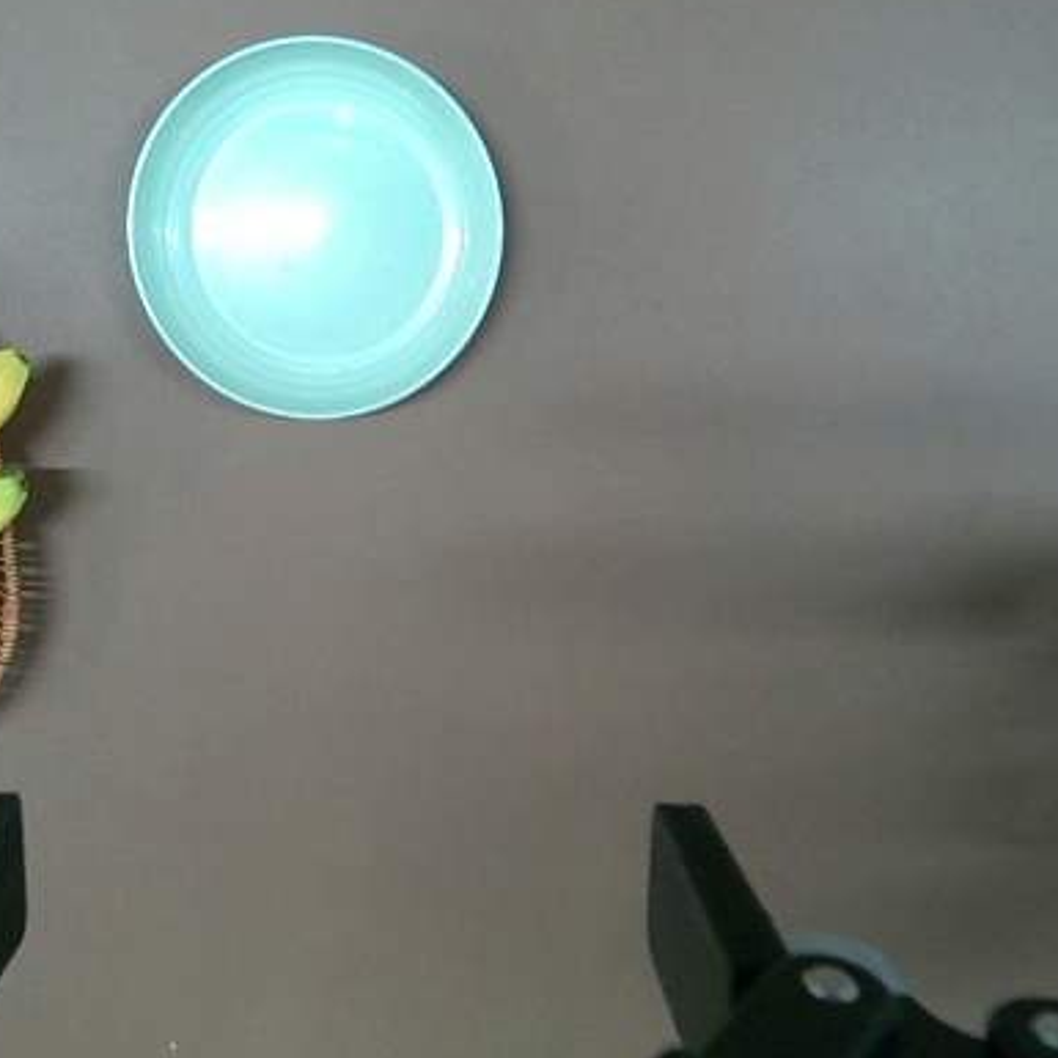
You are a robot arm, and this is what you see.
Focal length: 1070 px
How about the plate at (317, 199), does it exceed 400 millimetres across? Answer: nope
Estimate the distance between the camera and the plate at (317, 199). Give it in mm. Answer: About 577 millimetres.
